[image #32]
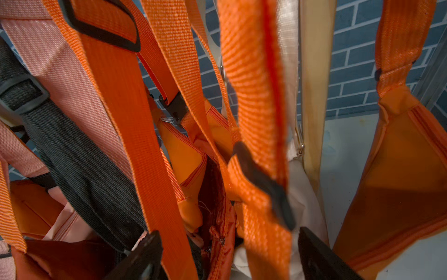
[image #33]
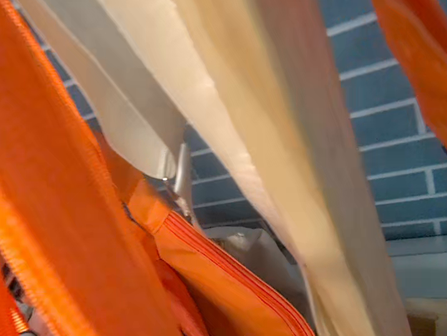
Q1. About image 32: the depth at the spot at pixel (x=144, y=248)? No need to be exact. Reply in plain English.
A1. The camera is 71 millimeters from the spot at pixel (x=144, y=248).

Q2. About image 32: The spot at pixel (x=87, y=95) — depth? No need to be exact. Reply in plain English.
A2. Close to 124 millimeters.

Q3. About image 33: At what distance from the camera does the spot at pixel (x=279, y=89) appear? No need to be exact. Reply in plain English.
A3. Depth: 87 millimeters.

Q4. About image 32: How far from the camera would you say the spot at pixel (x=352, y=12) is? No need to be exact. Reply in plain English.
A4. That's 322 millimeters.

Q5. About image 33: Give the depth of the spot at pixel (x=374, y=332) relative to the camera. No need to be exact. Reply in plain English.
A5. The spot at pixel (x=374, y=332) sits about 165 millimeters away.

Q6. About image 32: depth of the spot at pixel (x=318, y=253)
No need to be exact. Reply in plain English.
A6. The spot at pixel (x=318, y=253) sits about 75 millimeters away.

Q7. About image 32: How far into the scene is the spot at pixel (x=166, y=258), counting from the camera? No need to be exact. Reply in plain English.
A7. Roughly 88 millimeters from the viewpoint.

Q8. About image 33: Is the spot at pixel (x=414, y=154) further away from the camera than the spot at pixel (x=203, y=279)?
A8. Yes.

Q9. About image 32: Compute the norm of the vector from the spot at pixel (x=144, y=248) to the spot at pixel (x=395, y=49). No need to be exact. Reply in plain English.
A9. It's about 232 millimeters.

